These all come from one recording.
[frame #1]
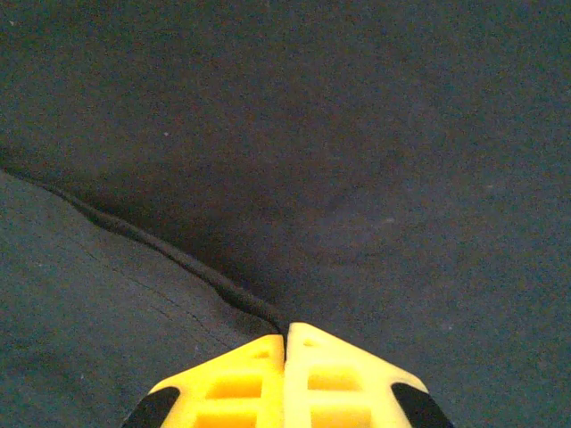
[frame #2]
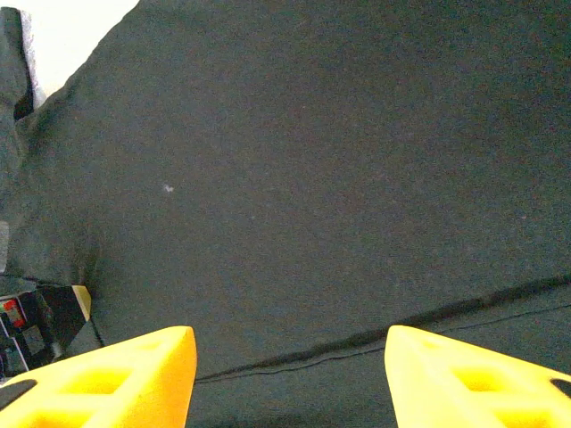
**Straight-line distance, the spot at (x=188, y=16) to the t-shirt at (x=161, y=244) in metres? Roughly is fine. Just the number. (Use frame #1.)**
0.09

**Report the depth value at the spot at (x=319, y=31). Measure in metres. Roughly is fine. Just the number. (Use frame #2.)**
0.18

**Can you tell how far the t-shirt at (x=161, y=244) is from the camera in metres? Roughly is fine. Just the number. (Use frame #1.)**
0.15

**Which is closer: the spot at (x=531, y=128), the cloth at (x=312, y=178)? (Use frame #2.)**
spot at (x=531, y=128)

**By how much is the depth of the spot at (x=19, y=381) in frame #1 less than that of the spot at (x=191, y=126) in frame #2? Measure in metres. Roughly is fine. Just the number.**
0.06

